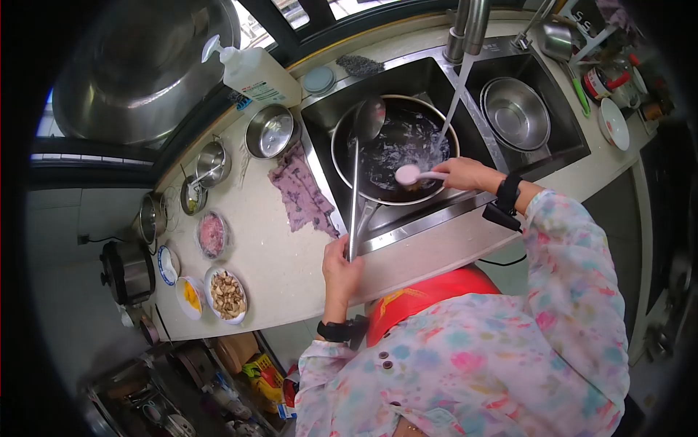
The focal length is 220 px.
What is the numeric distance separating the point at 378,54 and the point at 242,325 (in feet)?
2.717

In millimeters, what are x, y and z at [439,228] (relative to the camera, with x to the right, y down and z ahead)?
(152, 3, 442)

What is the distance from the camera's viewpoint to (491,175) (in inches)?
11.96

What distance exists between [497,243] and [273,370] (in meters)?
1.708

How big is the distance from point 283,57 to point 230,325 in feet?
2.489

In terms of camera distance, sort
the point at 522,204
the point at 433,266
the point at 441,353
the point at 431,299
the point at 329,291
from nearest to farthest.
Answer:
1. the point at 441,353
2. the point at 522,204
3. the point at 431,299
4. the point at 329,291
5. the point at 433,266

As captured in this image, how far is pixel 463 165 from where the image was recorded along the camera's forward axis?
1.154 ft

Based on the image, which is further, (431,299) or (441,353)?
(431,299)

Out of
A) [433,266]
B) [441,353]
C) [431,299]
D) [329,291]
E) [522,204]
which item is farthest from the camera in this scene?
[433,266]

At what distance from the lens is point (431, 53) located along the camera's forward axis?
1.322ft

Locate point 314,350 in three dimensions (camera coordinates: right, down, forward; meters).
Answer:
(-0.089, 0.213, 0.338)

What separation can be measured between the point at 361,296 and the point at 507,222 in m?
0.332

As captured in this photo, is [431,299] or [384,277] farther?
[384,277]

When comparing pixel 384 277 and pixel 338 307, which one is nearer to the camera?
pixel 338 307

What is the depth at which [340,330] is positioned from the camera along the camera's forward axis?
0.374 meters

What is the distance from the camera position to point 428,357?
7.76 inches

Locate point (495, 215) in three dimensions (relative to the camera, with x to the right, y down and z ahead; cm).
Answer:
(21.7, -2.1, 32.9)

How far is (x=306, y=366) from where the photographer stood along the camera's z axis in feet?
1.104

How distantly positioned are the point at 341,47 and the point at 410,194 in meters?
0.424

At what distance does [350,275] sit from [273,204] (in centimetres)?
26.5

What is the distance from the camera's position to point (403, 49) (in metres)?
0.416

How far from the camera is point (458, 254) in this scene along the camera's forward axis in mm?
439

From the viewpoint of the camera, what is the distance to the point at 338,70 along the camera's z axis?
0.451 m
